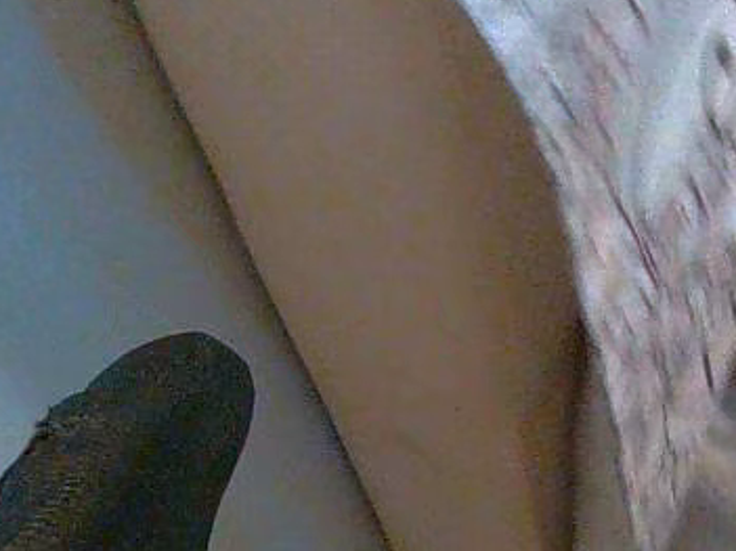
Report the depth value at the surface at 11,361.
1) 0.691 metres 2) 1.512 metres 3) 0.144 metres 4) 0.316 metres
4

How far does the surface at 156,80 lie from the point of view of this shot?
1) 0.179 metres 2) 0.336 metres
2

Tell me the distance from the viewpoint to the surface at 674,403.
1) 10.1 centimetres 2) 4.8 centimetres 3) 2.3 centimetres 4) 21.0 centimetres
4

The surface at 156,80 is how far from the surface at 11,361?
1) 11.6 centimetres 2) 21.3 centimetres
1

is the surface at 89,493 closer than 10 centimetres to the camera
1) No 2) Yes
2

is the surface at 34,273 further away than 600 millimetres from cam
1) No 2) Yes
1

